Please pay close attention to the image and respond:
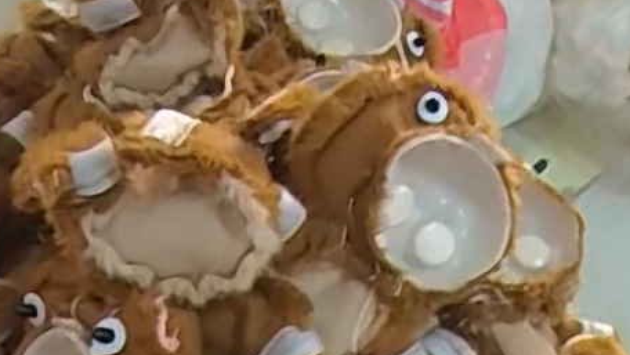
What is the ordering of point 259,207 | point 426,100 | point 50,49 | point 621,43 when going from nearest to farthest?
point 259,207 → point 426,100 → point 50,49 → point 621,43

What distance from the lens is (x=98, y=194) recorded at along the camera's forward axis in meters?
0.296

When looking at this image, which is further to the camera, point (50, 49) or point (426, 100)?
point (50, 49)

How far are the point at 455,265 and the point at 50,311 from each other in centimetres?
14.7

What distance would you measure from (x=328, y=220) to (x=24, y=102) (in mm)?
161

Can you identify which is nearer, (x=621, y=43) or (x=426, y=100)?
(x=426, y=100)

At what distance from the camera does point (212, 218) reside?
0.297 meters

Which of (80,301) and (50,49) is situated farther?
(50,49)

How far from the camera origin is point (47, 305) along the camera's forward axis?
31.8 centimetres

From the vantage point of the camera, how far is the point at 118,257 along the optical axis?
296 mm

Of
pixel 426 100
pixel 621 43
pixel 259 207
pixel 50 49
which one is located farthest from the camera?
pixel 621 43

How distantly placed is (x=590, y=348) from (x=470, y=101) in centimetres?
10.3

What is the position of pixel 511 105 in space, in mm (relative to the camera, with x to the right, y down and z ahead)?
(119, -44, 567)

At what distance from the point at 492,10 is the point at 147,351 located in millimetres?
324

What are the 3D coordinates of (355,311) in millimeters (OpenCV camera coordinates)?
(14, 47, 329)

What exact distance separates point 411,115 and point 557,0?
12.33 inches

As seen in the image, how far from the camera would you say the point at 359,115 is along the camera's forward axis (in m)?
0.329

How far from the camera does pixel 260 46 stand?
411 millimetres

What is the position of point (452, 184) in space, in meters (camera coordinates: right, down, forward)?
(0.050, 0.002, 0.342)

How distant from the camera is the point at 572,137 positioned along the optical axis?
2.024 ft

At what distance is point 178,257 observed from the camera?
301mm

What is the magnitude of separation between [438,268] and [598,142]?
1.003ft

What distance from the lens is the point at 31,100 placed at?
39.2 centimetres
